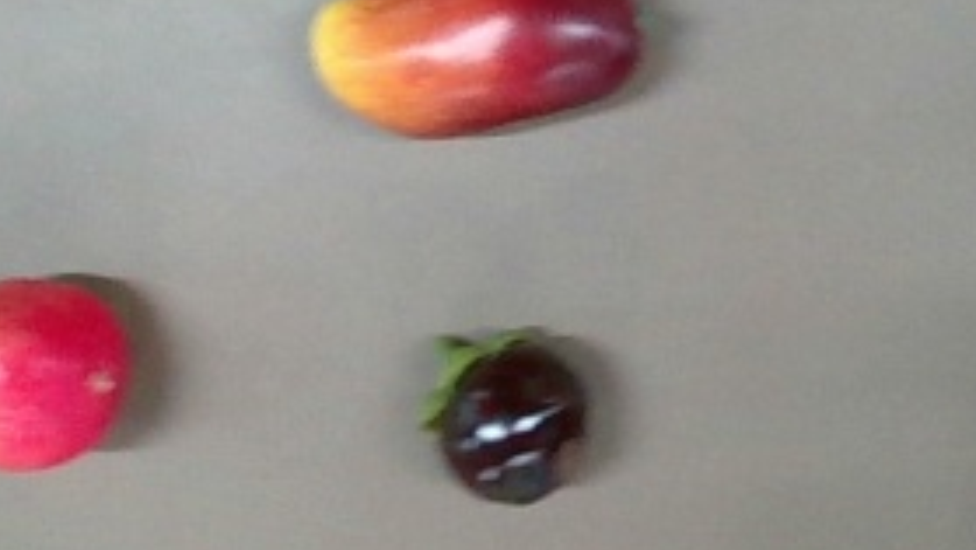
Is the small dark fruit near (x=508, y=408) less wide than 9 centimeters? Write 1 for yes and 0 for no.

1

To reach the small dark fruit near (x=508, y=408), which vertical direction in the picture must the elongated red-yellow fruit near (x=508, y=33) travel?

down

